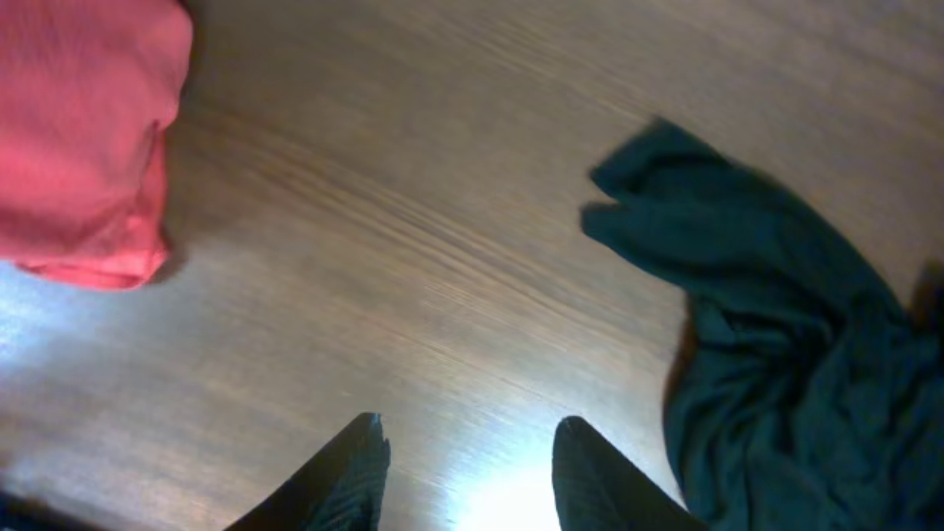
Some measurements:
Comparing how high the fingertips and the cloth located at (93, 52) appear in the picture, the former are lower.
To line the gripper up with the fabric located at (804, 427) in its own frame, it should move 10.5 inches right and 8.0 inches down.
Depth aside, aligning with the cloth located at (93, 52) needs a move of 9.2 inches left and 2.7 inches up.
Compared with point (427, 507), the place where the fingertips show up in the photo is higher.
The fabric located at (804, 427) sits 15.9 inches from the gripper's fingertips.
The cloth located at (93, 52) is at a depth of 11.6 inches.
